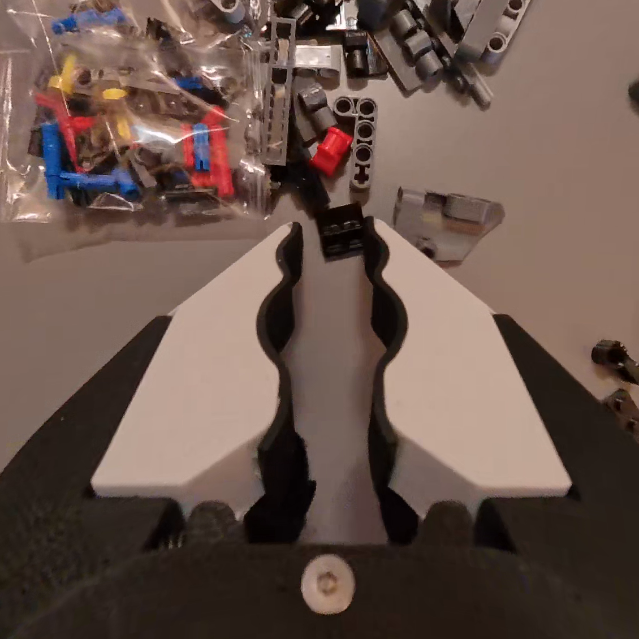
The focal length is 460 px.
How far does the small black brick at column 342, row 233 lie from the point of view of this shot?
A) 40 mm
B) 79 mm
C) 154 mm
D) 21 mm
C) 154 mm
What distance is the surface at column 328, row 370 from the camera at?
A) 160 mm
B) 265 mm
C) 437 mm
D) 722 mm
A) 160 mm
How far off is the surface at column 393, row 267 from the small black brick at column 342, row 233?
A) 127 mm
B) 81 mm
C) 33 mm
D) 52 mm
D) 52 mm
